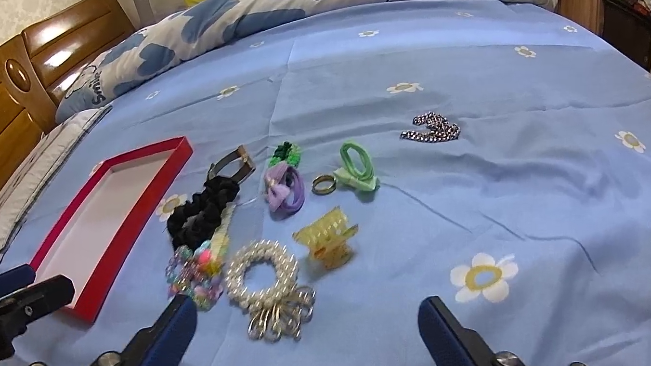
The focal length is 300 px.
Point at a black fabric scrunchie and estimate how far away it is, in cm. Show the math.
Pixel: (207, 205)
Opposite edges: (171, 242), (238, 183)
Apparent span = √((238 - 171)² + (242 - 183)²) = 89 px
Real span ≈ 8.6 cm
Depth = focal length · real span / apparent span = 300 · 8.6 / 89 = 29.0 cm
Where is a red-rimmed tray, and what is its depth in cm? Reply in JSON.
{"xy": [89, 242], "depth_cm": 32.8}
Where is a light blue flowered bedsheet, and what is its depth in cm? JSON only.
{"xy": [544, 225], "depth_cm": 17.2}
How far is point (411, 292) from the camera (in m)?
0.18
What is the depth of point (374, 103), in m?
0.35
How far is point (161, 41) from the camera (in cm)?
78.4
